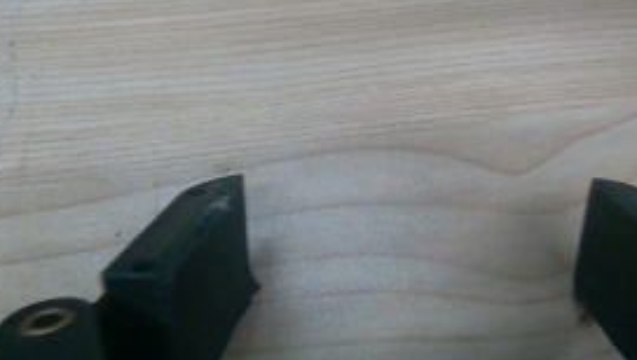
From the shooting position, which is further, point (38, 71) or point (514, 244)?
point (38, 71)

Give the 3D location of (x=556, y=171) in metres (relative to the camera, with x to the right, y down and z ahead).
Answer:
(0.054, -0.002, 0.111)

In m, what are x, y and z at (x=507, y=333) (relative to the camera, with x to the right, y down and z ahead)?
(0.037, 0.030, 0.096)

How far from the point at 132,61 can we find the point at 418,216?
3.24 inches

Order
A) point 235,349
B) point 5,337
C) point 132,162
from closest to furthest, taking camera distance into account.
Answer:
point 5,337 → point 235,349 → point 132,162

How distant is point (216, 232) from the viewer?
0.079m

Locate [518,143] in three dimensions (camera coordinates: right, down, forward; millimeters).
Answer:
(47, -8, 115)

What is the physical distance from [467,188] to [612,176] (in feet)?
0.110

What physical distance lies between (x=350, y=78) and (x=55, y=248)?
7.6 cm

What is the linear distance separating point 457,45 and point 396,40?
0.052ft

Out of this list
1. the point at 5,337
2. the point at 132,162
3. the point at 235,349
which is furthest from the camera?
the point at 132,162

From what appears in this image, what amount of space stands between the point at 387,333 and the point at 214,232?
0.138ft

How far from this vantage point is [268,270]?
0.106 metres

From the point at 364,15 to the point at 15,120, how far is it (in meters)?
0.090

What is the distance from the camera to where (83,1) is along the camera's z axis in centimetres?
14.6

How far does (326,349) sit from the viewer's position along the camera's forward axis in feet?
0.322

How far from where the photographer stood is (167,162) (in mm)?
120

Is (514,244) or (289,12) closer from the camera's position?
(514,244)

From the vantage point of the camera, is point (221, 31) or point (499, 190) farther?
point (221, 31)

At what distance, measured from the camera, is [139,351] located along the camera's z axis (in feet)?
0.220

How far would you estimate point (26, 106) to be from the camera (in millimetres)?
131

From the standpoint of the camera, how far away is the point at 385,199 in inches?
4.38

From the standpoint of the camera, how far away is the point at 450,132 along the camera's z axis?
118 millimetres
